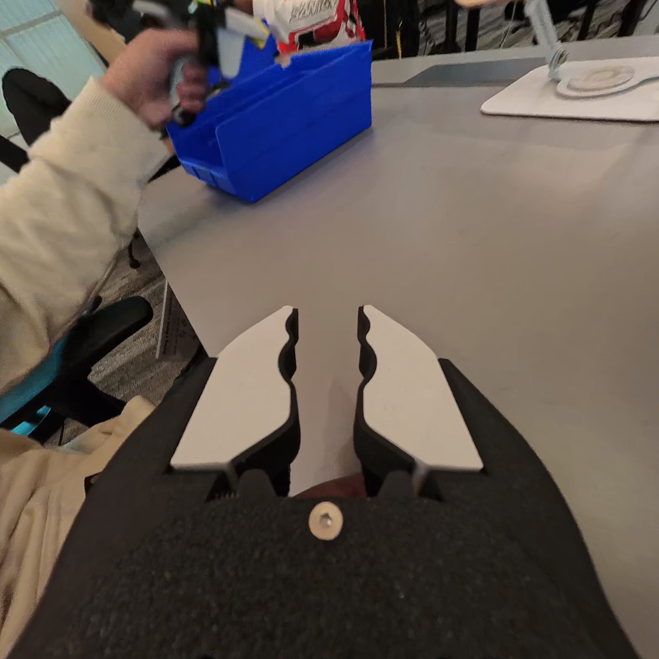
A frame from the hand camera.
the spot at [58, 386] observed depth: 34.9 cm
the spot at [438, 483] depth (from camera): 5.9 cm
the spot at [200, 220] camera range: 43.3 cm
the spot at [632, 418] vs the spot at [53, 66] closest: the spot at [632, 418]
